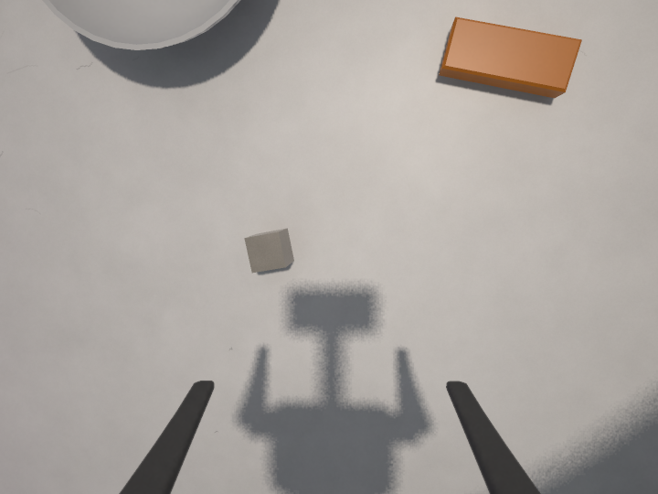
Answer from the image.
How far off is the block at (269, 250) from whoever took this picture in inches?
10.0
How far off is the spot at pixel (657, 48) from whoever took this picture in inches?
8.9
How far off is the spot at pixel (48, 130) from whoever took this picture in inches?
11.4
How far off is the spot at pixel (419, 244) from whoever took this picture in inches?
10.3
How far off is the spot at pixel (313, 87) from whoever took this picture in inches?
10.2
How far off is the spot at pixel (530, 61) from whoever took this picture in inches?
8.7
